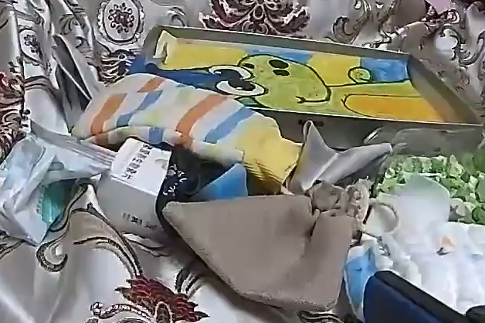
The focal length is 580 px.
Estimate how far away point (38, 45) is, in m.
0.590
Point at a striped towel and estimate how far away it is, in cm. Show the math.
Location: (151, 109)
Endpoints: (91, 100), (300, 151)
Apparent size = √((300 − 91)² + (151 − 100)²) = 215 px
Physical size ≈ 16.7 cm
Depth = focal length × physical size ÷ apparent size = 580 × 16.7 ÷ 215 = 45.1 cm
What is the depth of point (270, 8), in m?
0.820
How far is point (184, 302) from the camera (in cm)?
29.2
